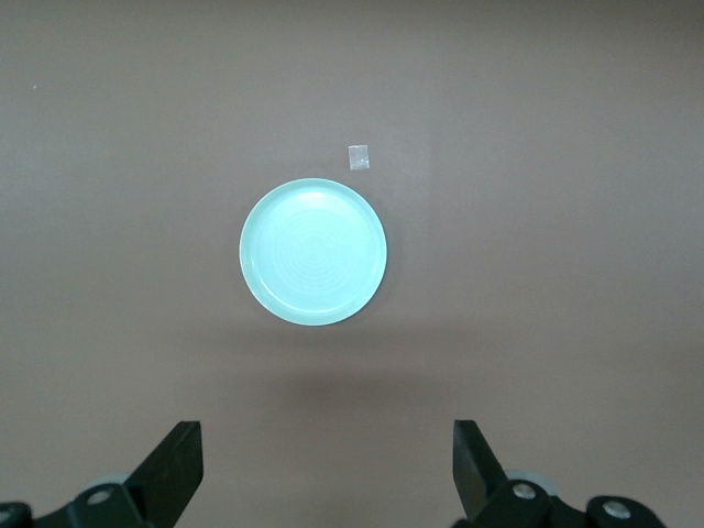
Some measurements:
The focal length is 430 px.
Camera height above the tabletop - 54 cm
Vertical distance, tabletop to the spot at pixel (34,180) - 0 cm
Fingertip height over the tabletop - 39 cm
